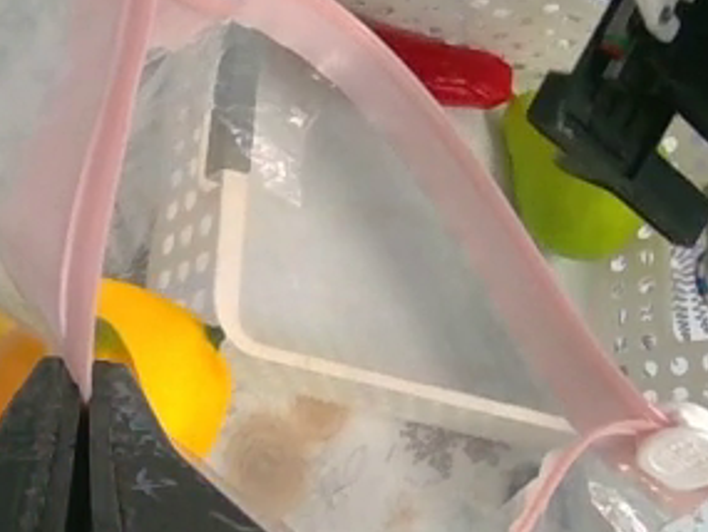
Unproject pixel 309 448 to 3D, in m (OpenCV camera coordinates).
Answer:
(-0.022, 0.081, 0.485)

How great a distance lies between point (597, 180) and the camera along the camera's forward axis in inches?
16.98

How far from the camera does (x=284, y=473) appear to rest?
1.558ft

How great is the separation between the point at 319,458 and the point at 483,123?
211mm

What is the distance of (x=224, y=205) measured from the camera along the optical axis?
38.2 centimetres

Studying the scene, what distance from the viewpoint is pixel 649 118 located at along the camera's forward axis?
418 millimetres

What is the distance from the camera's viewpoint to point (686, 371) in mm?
568

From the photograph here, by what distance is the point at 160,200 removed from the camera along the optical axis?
0.413 m

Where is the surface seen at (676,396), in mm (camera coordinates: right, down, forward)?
(151, 63, 570)

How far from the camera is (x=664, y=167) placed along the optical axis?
436 mm

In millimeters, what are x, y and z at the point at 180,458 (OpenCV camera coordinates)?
(-17, 19, 105)

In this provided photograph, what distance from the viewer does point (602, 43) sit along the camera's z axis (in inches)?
15.59

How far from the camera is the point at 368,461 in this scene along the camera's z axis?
19.93 inches
